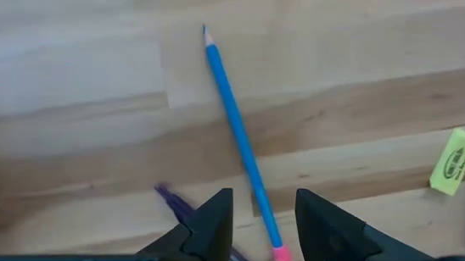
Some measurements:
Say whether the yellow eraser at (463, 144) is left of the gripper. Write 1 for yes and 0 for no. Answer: 0
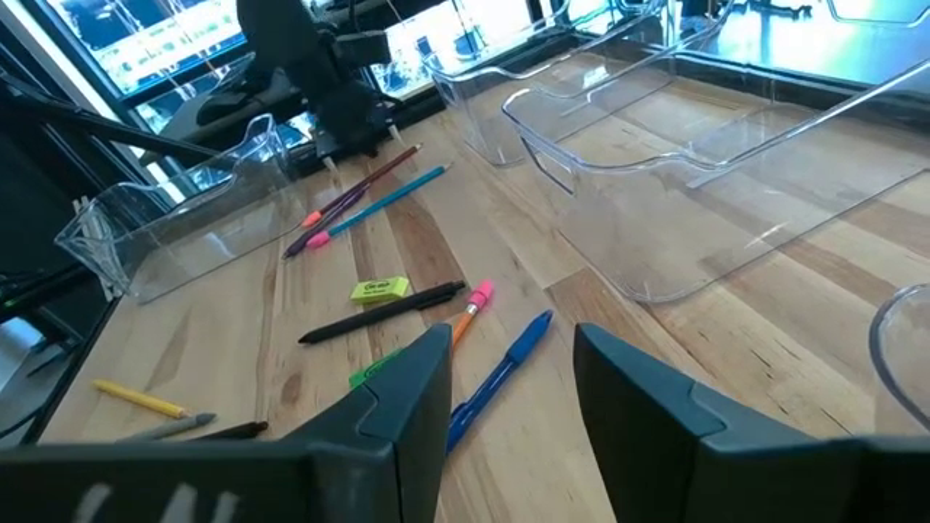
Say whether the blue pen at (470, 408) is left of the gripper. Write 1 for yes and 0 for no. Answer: 1
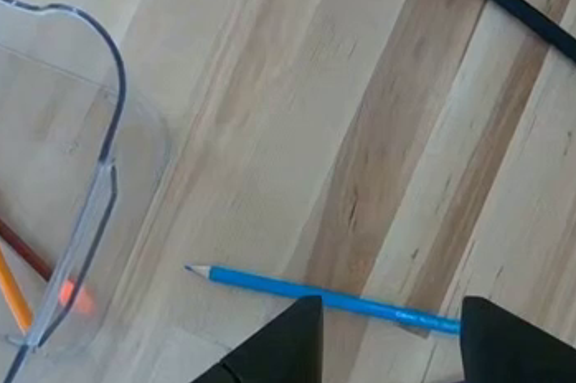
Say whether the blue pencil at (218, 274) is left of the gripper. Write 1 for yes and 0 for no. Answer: 1
